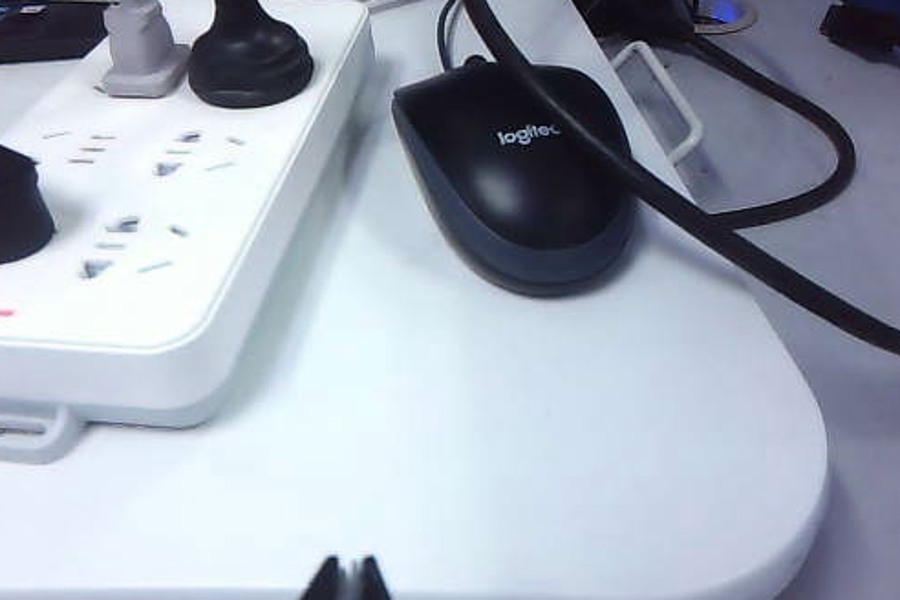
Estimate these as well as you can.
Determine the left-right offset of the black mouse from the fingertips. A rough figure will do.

3 cm to the right.

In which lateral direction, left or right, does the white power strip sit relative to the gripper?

Left.

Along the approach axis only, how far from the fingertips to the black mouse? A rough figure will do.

13 cm.

